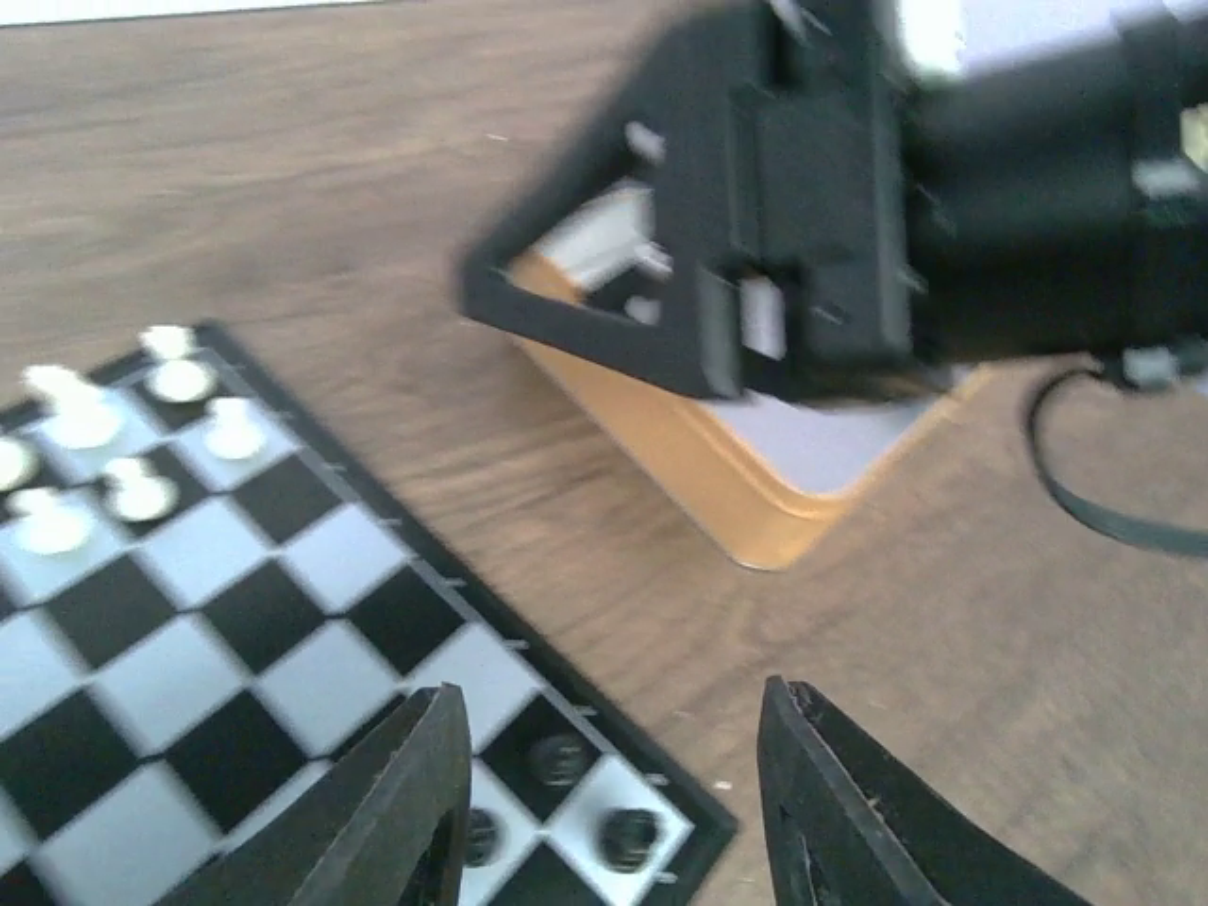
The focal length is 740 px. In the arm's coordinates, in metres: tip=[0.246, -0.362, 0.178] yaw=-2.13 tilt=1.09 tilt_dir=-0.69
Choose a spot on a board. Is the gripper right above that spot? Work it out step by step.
Board: at (199, 659)
Where the gripper would land: (495, 881)
Error right in the picture: about -0.098 m
Error up in the picture: about 0.058 m
Picture right, in the arm's axes = (cos(yaw), sin(yaw)) = (cos(-2.13), sin(-2.13)) = (-0.531, -0.848)
Picture up, in the arm's axes = (-sin(yaw), cos(yaw)) = (0.848, -0.531)
Move = error right * picture right + error up * picture up = -0.098 * (-0.531, -0.848) + 0.058 * (0.848, -0.531) = (0.101, 0.052) m
Goal = tip + move = (0.246, -0.362) + (0.101, 0.052) = (0.347, -0.310) m
Length of the move = sqrt(0.101^2 + 0.052^2) = 0.114 m
Lined up (within 0.02 m)? 0.114 >= 0.02, so no
